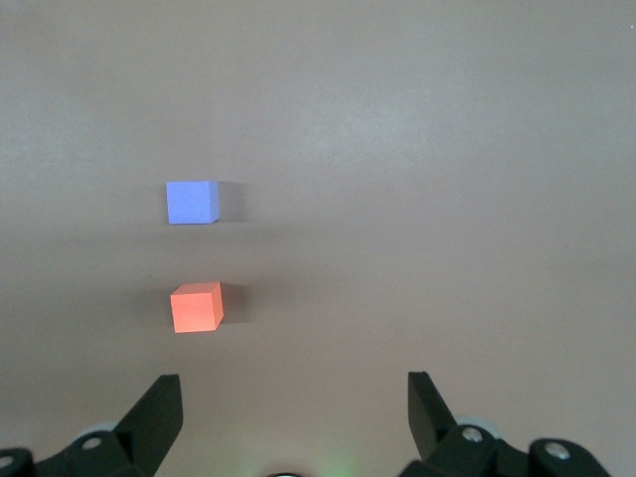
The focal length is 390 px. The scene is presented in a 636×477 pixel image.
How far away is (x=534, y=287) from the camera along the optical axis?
654 mm

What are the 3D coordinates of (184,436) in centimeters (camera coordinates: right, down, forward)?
(-24.4, 35.2, 68.2)

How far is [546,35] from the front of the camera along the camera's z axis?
0.58 metres

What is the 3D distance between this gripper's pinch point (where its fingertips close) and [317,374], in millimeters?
535

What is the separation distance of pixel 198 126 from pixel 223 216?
0.14 m

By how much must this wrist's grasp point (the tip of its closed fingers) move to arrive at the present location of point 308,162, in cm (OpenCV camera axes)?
(-0.8, -18.1, 43.9)

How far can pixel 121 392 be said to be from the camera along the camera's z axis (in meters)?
0.66

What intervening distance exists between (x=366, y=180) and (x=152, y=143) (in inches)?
13.23

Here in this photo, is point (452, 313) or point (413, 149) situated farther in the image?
point (452, 313)

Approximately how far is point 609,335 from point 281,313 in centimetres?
58.0

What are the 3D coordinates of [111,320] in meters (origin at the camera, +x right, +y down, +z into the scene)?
(-0.349, 0.134, 0.638)

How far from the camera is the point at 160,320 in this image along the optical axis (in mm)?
641

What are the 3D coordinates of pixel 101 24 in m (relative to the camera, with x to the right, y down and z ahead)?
(-0.319, -0.315, 0.556)

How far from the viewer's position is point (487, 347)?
67.2 centimetres

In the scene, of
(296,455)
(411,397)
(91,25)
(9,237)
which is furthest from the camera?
(296,455)

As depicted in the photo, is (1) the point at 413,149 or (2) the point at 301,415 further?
(2) the point at 301,415

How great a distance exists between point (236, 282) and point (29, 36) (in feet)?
1.54

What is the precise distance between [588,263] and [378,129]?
427mm

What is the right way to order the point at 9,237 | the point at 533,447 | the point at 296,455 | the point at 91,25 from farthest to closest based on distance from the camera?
the point at 296,455
the point at 9,237
the point at 91,25
the point at 533,447

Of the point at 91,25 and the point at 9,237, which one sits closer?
the point at 91,25

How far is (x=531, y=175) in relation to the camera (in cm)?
61.8

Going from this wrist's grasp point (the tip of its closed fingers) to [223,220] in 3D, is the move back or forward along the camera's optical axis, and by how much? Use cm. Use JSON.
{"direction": "forward", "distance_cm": 45.0}

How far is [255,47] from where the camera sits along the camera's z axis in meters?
0.57

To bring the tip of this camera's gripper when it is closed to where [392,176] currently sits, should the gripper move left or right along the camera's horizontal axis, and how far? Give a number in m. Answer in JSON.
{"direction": "right", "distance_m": 0.124}

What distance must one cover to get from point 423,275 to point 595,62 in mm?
423

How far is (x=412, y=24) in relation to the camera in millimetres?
571

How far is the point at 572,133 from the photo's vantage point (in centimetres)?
60.8
